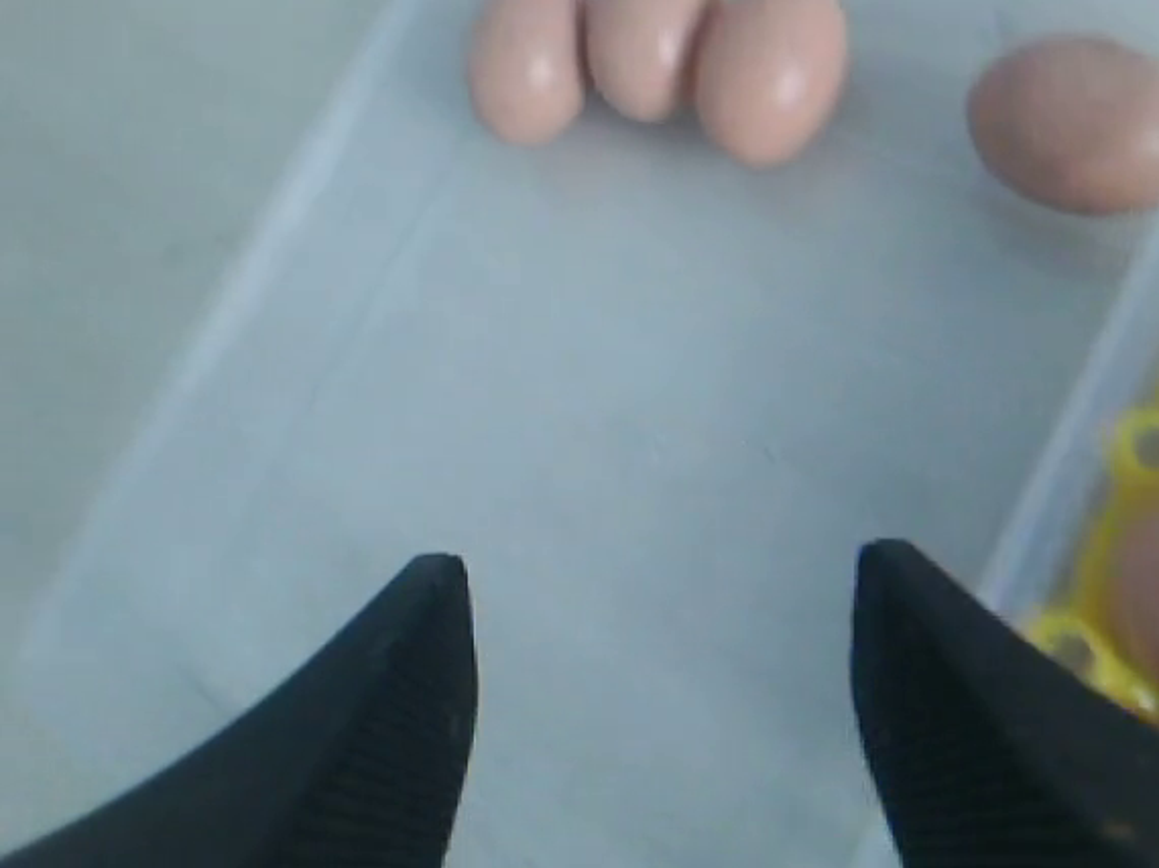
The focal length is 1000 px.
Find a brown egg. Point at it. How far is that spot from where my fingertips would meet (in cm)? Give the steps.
Where the fingertips would meet: at (660, 624), depth ≈ 12.0 cm
Brown egg: at (525, 51), depth ≈ 32.0 cm
Ahead = object depth - fingertip depth = 32.0 - 12.0 = 20.0 cm
Right of the fingertips ≈ -4.0 cm
Down from the fingertips ≈ -12.6 cm
Distance = √(ahead² + right² + down²) = √(20.0² + (-4.0)² + (-12.6)²) = 24.0 cm
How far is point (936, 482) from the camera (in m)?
0.28
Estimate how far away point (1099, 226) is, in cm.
28.8
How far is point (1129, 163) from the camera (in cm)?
24.6
